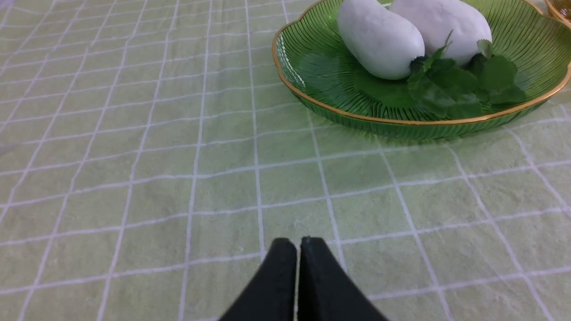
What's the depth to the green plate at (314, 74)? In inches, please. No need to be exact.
approx. 16 inches
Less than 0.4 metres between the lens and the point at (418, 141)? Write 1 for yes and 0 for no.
1
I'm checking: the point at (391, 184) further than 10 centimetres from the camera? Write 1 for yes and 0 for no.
1
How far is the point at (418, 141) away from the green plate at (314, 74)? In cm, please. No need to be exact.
approx. 13 centimetres
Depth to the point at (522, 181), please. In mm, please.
approx. 283 millimetres
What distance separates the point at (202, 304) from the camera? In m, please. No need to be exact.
approx. 0.24 metres
